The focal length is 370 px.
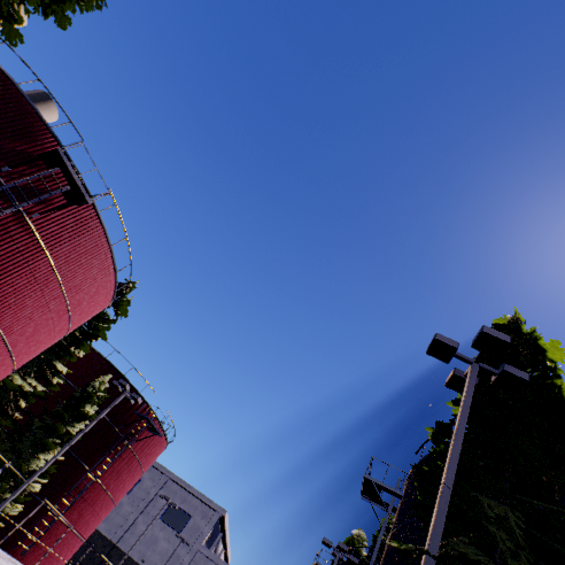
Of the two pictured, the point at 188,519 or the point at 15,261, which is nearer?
the point at 15,261

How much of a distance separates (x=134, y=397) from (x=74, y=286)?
31.8ft

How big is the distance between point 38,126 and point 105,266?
728 centimetres

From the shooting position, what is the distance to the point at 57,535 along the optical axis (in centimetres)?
2804

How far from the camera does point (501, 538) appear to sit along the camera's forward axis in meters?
6.96

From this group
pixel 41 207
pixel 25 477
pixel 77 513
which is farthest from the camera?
pixel 77 513

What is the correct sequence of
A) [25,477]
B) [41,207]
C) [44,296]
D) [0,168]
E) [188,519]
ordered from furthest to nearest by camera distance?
1. [188,519]
2. [25,477]
3. [44,296]
4. [41,207]
5. [0,168]

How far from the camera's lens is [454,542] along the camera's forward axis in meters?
7.73

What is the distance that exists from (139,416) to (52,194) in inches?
850

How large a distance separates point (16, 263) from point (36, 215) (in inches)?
89.4

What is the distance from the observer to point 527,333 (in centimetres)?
1127

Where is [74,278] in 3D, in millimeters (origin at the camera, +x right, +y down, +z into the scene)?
(-10557, -172, 19774)

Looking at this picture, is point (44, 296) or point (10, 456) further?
point (10, 456)

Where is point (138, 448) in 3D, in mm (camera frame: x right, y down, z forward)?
(-12308, 14470, 32860)

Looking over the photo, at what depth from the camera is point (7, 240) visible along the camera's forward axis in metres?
16.6

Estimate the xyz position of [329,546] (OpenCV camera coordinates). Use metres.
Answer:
(3.02, 16.50, 22.61)

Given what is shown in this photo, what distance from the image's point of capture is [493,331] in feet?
28.0

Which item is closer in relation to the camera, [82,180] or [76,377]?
[82,180]

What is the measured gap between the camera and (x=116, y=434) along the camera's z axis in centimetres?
3105

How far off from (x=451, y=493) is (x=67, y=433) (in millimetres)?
27283

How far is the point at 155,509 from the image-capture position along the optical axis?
55.5 meters

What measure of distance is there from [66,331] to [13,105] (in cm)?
1199

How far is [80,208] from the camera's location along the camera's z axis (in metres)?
18.8
